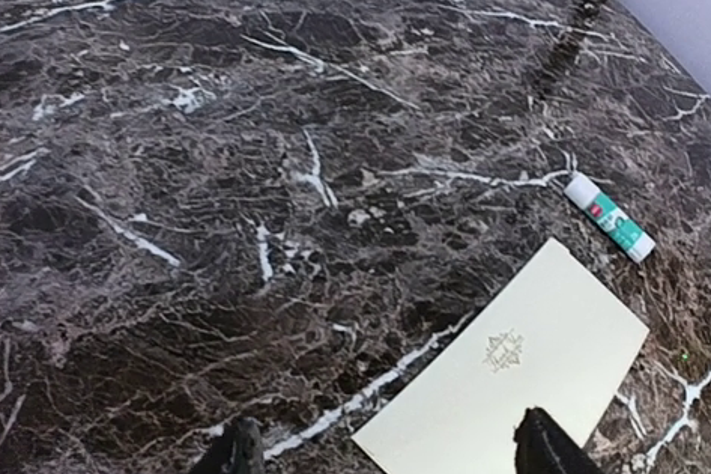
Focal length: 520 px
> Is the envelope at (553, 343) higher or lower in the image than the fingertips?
In the image, the envelope at (553, 343) appears higher than the fingertips.
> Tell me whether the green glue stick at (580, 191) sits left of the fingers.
no
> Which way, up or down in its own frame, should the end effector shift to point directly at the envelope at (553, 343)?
You'd move down.
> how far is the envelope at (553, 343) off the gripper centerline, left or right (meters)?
That's 0.112m right.
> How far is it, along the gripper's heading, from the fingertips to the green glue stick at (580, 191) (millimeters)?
I'd say 301mm.
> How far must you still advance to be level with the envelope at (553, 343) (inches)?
7.1in from the fingertips.
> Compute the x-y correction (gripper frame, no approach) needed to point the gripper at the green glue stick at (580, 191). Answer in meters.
The gripper should go 0.162m right and 0.098m down.
